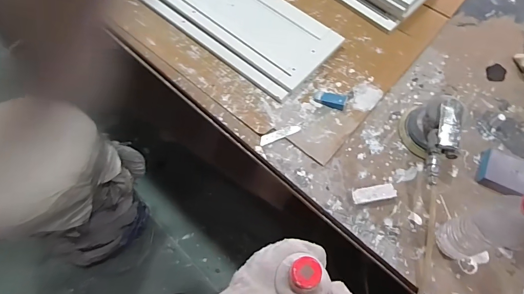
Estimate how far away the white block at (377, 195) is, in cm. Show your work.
Edge pixels: (352, 199), (396, 190)
True size ≈ 7.9 cm
Size in the image = √((396 - 352)² + (199 - 190)²) = 45 px
Focal length ≈ 330 px
Distance = focal length × true size / size in the image = 330 × 7.9 / 45 = 57.9 cm
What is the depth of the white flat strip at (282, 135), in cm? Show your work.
Edge pixels: (259, 142), (300, 127)
True size ≈ 8.4 cm
Size in the image = √((300 - 259)² + (142 - 127)²) = 44 px
Distance = focal length × true size / size in the image = 330 × 8.4 / 44 = 63.0 cm
